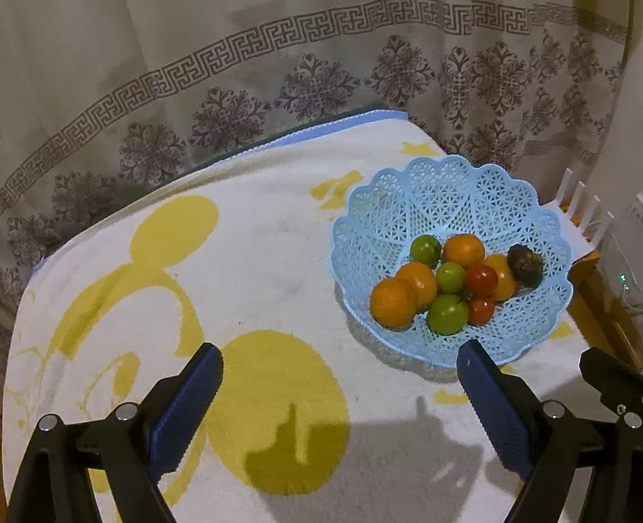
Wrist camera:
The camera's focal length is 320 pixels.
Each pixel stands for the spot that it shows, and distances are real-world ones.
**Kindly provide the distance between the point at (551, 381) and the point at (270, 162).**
426 mm

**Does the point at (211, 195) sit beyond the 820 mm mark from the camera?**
no

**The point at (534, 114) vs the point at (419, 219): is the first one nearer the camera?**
no

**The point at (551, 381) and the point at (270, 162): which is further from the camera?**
the point at (270, 162)

